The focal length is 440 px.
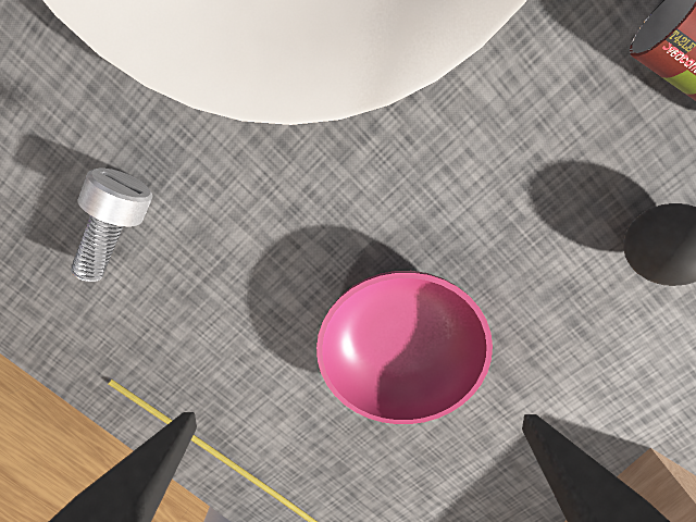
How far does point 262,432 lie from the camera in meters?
0.289

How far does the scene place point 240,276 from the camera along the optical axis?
0.824 ft

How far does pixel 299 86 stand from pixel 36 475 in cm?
59.7

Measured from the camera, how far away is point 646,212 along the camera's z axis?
0.213m

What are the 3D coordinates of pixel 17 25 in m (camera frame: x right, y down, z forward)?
(-0.157, -0.112, 0.211)

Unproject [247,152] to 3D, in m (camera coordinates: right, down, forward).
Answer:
(-0.052, -0.056, 0.227)

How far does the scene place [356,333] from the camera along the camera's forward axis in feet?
0.837

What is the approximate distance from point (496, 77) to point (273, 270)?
0.494 feet

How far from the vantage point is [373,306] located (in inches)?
9.81

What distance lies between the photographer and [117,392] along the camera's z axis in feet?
0.928

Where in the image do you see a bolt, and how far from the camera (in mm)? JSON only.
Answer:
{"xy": [110, 209], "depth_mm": 210}

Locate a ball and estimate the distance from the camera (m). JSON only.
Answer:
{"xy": [674, 244], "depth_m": 0.197}

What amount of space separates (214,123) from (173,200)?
4.8 cm

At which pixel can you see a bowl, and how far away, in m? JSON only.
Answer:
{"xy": [404, 347], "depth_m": 0.258}

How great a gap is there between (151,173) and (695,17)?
24.9cm

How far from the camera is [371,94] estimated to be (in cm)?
19.6

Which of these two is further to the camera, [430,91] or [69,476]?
[69,476]

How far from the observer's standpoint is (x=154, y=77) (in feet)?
0.647
